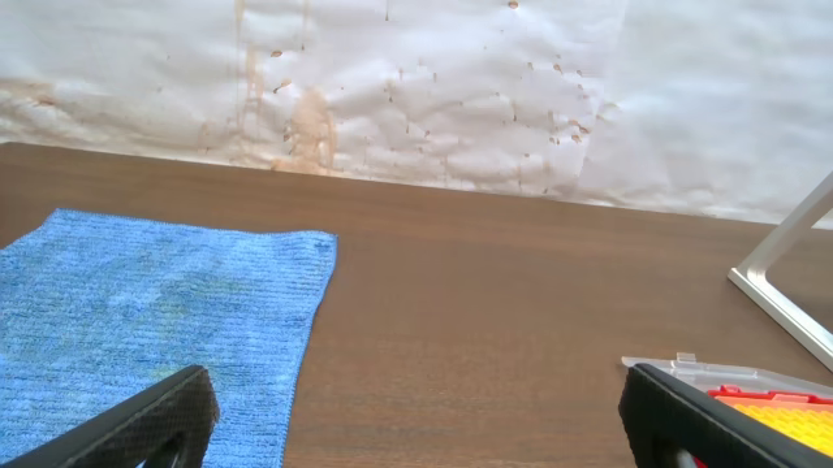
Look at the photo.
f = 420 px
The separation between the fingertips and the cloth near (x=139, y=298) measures 334 millimeters.
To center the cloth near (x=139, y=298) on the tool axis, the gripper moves 235 millimeters to the left and 127 millimeters down.
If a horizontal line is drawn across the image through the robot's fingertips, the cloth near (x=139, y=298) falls above it.
